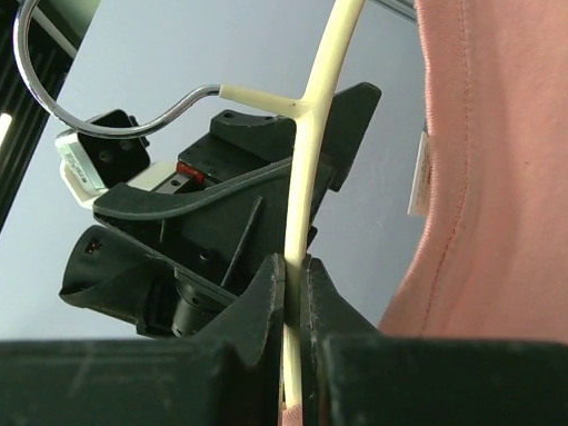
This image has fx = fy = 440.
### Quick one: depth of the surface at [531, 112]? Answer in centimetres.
15.2

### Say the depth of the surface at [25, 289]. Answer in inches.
32.5

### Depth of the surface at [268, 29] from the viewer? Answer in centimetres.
86.8

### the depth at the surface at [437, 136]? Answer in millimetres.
134

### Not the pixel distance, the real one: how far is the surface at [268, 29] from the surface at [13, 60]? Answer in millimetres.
2395

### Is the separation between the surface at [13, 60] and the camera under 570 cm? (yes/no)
yes

